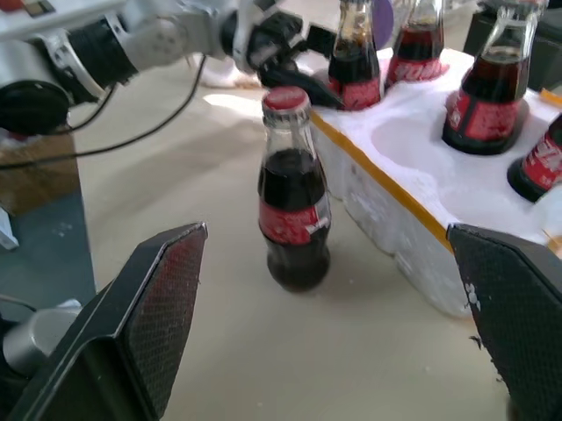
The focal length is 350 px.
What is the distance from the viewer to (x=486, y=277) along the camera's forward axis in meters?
0.081

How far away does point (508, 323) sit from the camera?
0.072 m

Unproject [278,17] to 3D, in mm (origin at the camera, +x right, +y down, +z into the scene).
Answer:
(1, -185, 331)

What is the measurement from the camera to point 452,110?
0.966 feet

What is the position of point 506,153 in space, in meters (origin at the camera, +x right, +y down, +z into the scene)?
(0.196, -0.049, 0.294)

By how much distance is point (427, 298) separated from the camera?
0.940 ft

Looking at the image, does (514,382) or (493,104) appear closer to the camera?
(514,382)

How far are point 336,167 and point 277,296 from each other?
13.3 cm

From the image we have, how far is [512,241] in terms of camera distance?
0.077 metres

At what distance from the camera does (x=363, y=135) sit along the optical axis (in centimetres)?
30.0

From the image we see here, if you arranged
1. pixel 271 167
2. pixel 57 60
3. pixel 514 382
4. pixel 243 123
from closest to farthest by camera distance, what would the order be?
pixel 514 382
pixel 271 167
pixel 57 60
pixel 243 123

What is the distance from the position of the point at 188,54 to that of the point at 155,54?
33 millimetres

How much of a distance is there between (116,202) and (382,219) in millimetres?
307

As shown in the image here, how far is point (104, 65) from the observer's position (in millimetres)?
327

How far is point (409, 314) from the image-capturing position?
0.950ft

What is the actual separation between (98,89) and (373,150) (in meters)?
0.272

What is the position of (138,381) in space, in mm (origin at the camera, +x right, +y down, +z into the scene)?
(-25, 30, 60)

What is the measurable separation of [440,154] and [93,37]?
332 millimetres

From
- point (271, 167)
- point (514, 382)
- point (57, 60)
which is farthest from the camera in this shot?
point (57, 60)

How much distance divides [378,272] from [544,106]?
0.202 m

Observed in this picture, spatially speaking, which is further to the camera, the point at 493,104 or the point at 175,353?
the point at 493,104

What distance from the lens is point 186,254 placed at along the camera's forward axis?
0.085 m

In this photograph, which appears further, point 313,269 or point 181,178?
point 181,178
